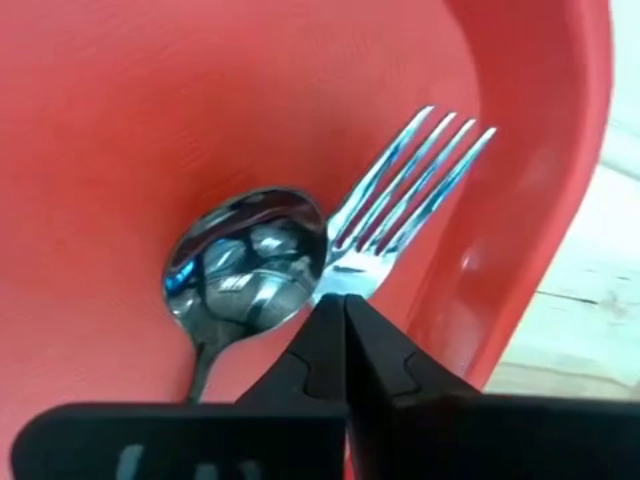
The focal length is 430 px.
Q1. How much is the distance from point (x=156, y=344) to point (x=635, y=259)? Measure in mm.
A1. Best guess: 166 millimetres.

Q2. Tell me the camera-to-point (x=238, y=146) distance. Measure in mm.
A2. That's 106 millimetres.

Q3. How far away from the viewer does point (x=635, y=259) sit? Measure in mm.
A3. Point (x=635, y=259) sits about 162 millimetres away.

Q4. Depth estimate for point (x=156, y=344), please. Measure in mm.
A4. Approximately 118 millimetres.

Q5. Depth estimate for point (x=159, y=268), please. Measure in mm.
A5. Roughly 111 millimetres.

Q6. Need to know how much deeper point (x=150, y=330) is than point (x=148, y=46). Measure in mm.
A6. The gap is 23 millimetres.

